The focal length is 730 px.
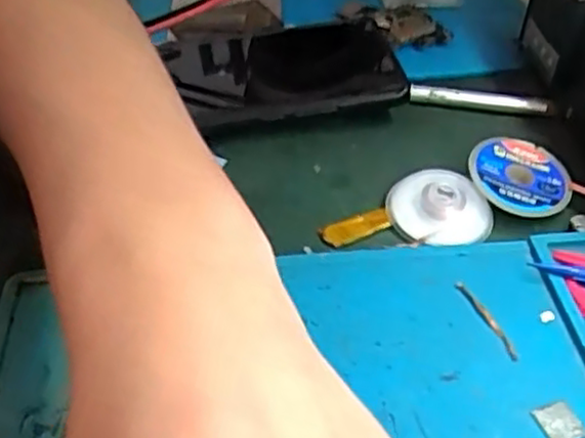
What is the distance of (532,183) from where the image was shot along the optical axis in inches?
12.56

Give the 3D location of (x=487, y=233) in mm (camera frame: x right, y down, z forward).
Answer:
(82, 6, 308)

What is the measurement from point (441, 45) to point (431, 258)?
178 mm

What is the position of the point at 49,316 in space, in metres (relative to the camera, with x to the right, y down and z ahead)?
(-0.087, 0.035, 0.266)

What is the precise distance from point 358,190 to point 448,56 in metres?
0.139

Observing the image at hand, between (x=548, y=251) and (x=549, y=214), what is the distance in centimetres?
2.2

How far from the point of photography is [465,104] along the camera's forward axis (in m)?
0.378

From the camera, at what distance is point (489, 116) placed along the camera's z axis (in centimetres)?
37.4

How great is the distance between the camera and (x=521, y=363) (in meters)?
0.258

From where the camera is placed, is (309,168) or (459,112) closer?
(309,168)

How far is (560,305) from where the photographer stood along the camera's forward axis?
27.5 cm

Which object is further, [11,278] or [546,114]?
[546,114]

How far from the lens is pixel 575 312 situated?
10.72 inches

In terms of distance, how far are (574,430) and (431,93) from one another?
19.5cm

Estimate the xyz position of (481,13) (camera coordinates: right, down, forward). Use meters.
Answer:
(0.118, -0.129, 0.457)

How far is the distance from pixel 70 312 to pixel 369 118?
0.229m

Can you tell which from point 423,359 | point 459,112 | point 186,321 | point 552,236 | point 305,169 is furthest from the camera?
point 459,112

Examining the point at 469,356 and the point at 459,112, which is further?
the point at 459,112

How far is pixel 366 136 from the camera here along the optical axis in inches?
14.13

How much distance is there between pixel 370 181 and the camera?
12.89 inches

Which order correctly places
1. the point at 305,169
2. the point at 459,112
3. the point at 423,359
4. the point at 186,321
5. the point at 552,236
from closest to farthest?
the point at 186,321 < the point at 423,359 < the point at 552,236 < the point at 305,169 < the point at 459,112

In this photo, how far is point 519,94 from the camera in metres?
0.371
